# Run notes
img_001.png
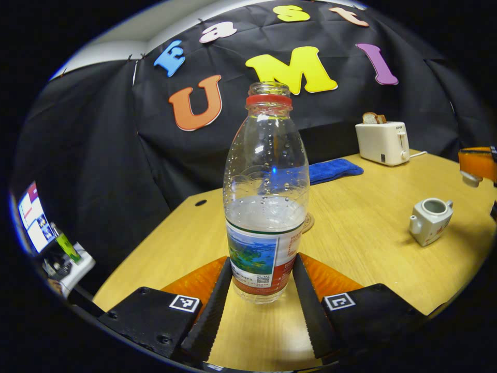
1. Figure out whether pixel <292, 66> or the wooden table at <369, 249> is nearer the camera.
wooden table at <369, 249>
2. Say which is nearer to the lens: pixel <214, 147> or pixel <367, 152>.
pixel <367, 152>
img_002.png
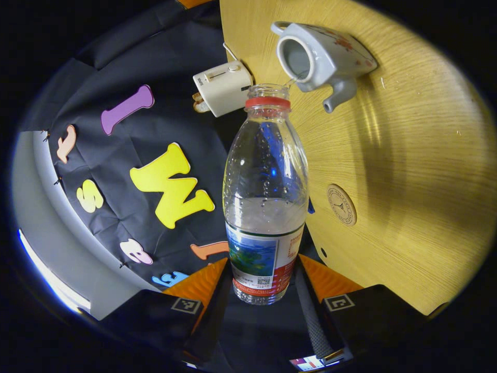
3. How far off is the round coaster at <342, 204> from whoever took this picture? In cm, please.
32.6
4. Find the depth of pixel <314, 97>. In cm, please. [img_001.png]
52.6
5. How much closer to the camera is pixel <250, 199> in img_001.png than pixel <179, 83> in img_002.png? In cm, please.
42.1
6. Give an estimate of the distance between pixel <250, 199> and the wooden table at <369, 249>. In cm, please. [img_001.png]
21.0
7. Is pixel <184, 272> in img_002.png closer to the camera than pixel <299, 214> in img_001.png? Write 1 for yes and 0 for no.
0
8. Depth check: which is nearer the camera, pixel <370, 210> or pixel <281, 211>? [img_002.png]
pixel <281, 211>
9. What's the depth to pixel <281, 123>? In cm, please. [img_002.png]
9.5
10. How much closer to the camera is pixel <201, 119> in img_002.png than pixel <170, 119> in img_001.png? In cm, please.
11.8
